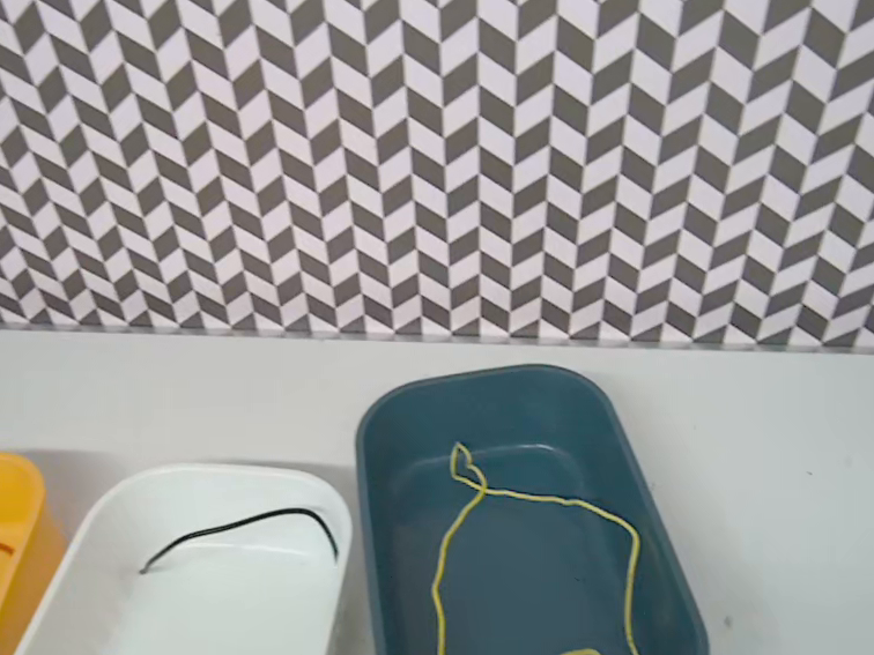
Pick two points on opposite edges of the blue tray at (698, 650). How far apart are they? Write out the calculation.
Actual size ≈ 18.5 cm
Edge pixels: (369, 597), (675, 550)
Size in pixels = √((675 − 369)² + (597 − 550)²) = 310 px
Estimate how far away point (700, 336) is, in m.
0.62
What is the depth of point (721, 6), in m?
0.46
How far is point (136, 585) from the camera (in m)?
0.53
